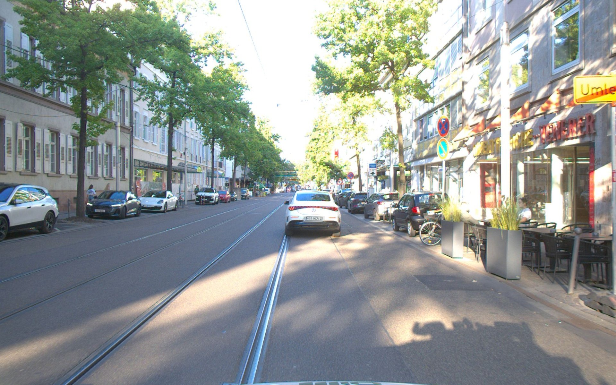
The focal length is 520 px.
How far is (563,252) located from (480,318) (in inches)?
126

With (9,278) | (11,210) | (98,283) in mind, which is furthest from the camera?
(11,210)

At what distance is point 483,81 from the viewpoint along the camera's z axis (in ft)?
83.9

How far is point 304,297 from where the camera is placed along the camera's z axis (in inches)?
284

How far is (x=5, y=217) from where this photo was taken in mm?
16094

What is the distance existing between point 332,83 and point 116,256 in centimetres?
1479

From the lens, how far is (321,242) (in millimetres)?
15217

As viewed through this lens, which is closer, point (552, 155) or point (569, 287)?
point (569, 287)

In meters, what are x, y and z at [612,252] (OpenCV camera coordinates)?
(4.60, 0.93, 7.94)

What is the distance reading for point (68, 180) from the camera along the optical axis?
32.1 metres

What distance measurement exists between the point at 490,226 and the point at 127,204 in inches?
878

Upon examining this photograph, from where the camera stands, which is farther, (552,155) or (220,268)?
(552,155)

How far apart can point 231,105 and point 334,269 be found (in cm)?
3168

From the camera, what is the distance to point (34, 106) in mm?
28044

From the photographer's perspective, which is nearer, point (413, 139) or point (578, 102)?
point (578, 102)

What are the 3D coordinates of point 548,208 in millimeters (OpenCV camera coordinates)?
(8273, 652, 18223)

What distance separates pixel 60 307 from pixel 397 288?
4.76 m

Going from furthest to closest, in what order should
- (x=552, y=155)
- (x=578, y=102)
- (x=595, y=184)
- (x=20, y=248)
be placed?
(x=552, y=155) > (x=595, y=184) > (x=20, y=248) > (x=578, y=102)

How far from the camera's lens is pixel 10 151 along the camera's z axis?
25.7m

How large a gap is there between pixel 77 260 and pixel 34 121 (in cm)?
2051

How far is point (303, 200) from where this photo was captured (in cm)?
1626

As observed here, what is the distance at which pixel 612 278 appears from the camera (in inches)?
313

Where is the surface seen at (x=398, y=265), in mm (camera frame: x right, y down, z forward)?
(1765, 1497, 10682)
